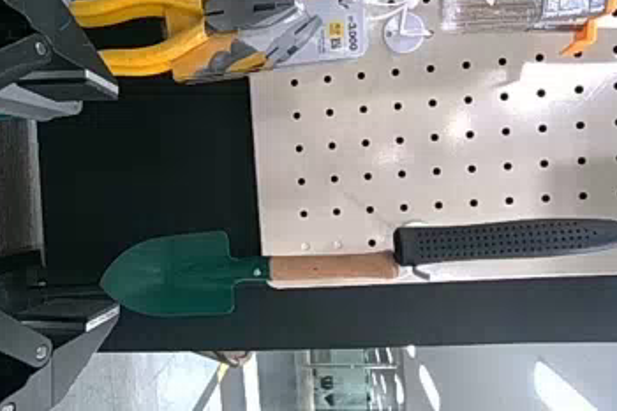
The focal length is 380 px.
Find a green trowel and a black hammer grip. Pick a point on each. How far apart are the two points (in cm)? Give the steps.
Green trowel: at (178, 274), depth ≈ 28.4 cm
Black hammer grip: at (512, 242), depth ≈ 23.3 cm
Offset in the image plane ≈ 22.0 cm
Depth offset = 28.4 − 23.3 = 5.1 cm
Straight-line distance = √(offset in the image plane² + depth offset²) = √(22.0² + 5.1²) = 22.6 cm
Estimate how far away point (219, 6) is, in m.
0.248
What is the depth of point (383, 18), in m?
0.323
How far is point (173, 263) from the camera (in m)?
0.282
